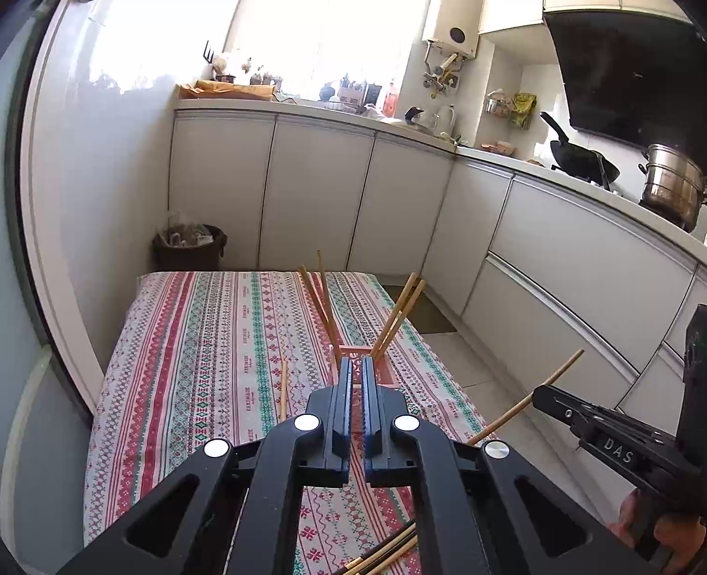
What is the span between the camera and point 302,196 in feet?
3.560

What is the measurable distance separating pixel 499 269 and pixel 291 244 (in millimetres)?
826

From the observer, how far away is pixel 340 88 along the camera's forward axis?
4.405 ft

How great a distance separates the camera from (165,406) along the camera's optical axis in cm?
30.8

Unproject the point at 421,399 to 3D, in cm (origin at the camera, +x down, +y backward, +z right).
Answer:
(17.9, -43.1, 11.0)

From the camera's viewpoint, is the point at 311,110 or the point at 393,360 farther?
the point at 311,110

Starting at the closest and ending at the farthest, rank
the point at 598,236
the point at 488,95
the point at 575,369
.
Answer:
the point at 598,236 → the point at 575,369 → the point at 488,95

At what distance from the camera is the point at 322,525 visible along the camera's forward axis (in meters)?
0.230

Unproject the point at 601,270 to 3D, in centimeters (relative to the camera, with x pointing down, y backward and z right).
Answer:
(-5.2, -56.7, 67.1)

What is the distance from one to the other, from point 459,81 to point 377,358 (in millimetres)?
1867

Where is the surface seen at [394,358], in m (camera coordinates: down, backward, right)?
(0.130, -0.517, 0.076)

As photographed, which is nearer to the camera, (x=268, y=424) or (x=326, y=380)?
(x=268, y=424)

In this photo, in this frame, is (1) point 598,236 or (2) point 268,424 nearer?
(2) point 268,424

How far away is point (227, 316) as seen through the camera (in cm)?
50.9

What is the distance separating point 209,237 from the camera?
935 mm

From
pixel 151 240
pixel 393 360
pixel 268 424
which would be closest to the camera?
pixel 268 424

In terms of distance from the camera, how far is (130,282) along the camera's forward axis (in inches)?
24.72

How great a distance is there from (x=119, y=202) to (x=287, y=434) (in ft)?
2.461

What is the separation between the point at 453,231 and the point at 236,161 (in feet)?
3.085

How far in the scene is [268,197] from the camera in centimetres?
104.5

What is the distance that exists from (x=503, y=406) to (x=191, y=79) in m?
1.740

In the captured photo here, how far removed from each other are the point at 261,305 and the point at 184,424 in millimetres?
307

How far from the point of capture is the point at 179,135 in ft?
2.648
